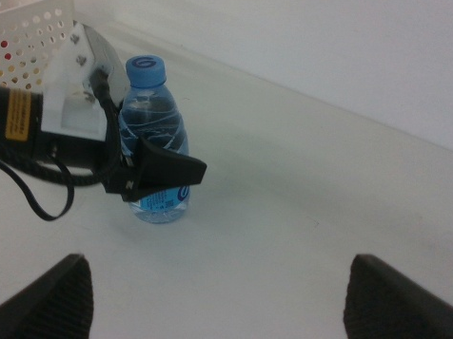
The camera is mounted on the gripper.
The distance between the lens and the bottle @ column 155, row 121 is 352 mm.
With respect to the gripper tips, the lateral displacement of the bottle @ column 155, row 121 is 43 mm left.
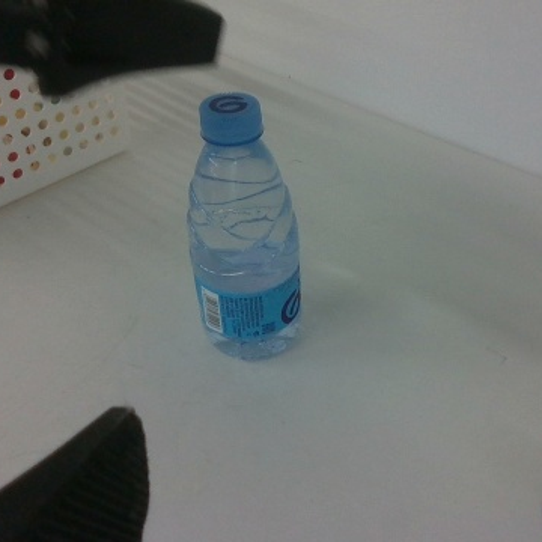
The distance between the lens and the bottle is 377 mm.
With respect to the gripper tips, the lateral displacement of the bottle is 47 mm left.
